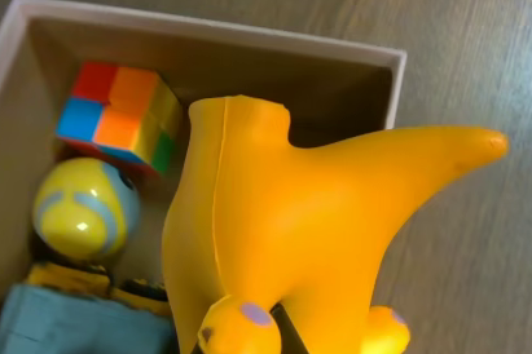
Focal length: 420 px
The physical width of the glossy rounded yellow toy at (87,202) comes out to 54 millimeters.
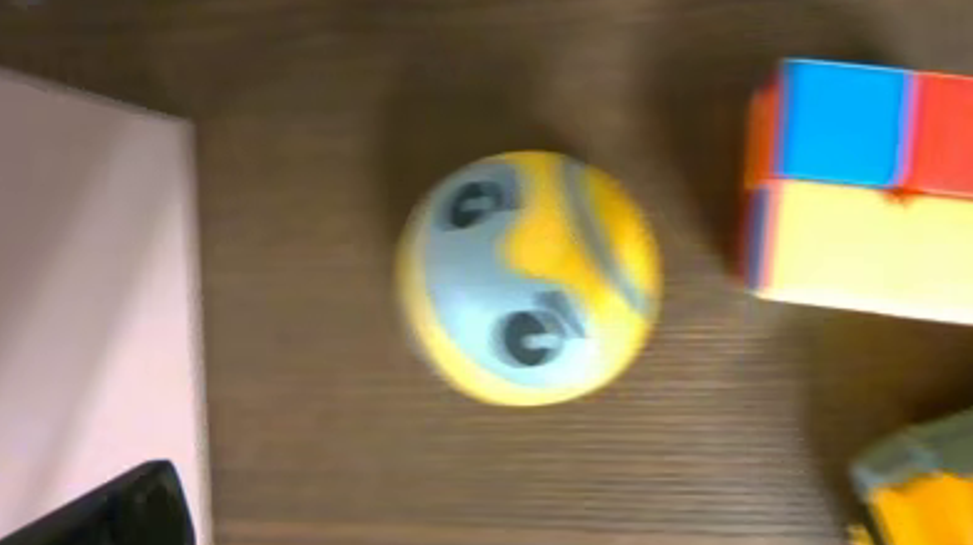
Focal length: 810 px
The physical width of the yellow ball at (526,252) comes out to 57 millimeters.
